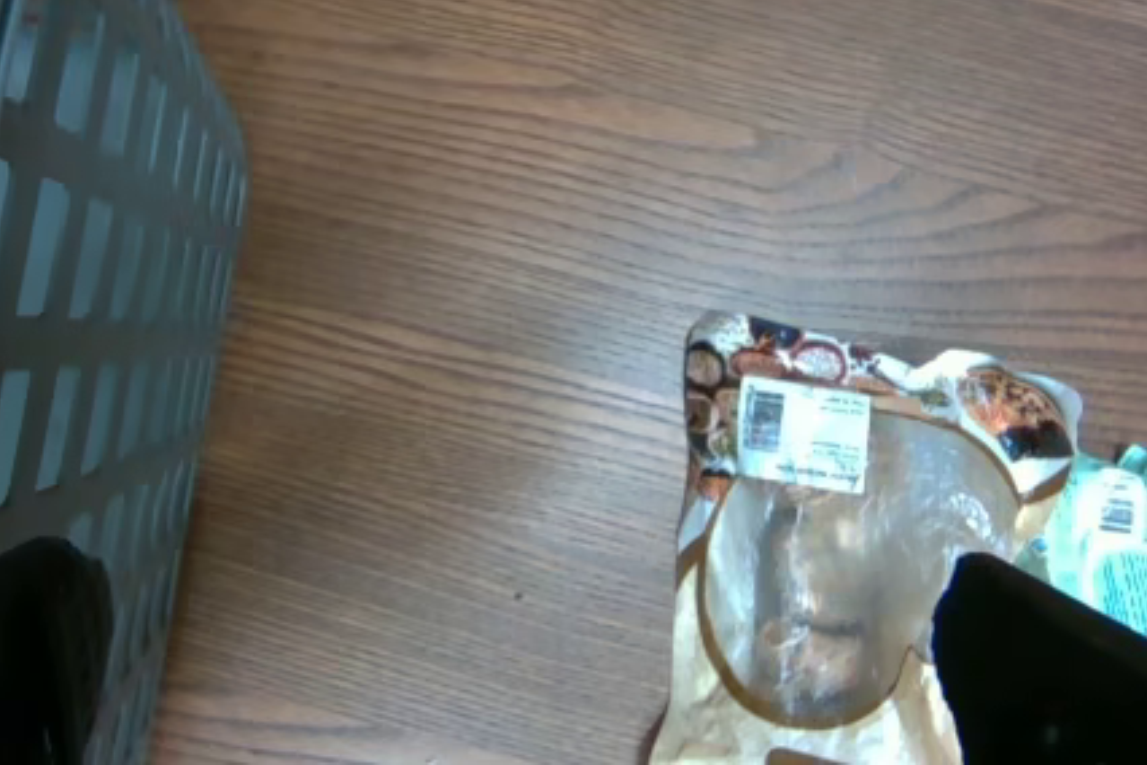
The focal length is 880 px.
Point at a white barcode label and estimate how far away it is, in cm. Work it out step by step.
Location: (801, 418)
Endpoints: (738, 425), (865, 445)
Apparent size = √((865 - 738)² + (445 - 425)²) = 129 px
Actual size ≈ 4.8 cm
Distance = focal length × actual size / apparent size = 880 × 4.8 / 129 = 32.7 cm
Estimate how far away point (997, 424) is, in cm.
32.4
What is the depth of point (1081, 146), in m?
0.387
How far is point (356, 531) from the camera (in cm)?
36.8
